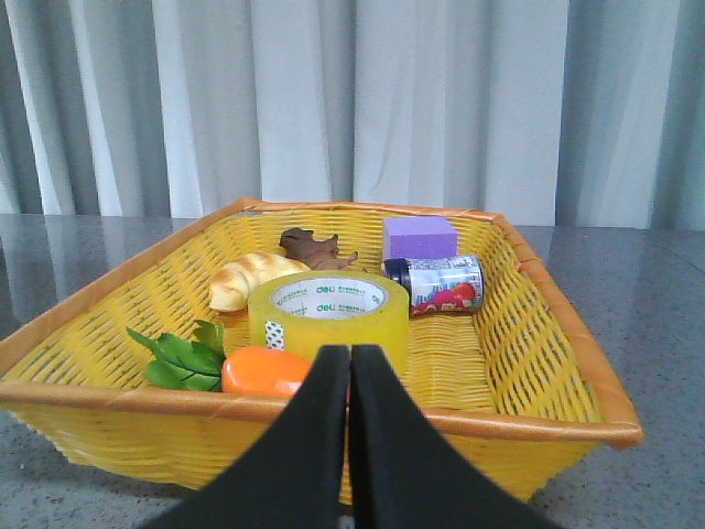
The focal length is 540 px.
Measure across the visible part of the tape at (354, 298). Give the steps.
Physical size ≈ 10.4 cm
Opposite edges: (248, 303), (408, 326)
Size in pixels = √((408 − 248)² + (326 − 303)²) = 162 px
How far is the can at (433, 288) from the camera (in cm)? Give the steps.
Physical size ≈ 4.2 cm
Opposite edges: (432, 259), (435, 311)
Size in pixels = √((435 − 432)² + (311 − 259)²) = 52 px
Depth = focal length × physical size ÷ size in pixels = 540 × 4.2 ÷ 52 = 43.6 cm
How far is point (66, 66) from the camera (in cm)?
73.6
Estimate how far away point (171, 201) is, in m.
0.765
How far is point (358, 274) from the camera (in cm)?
40.5
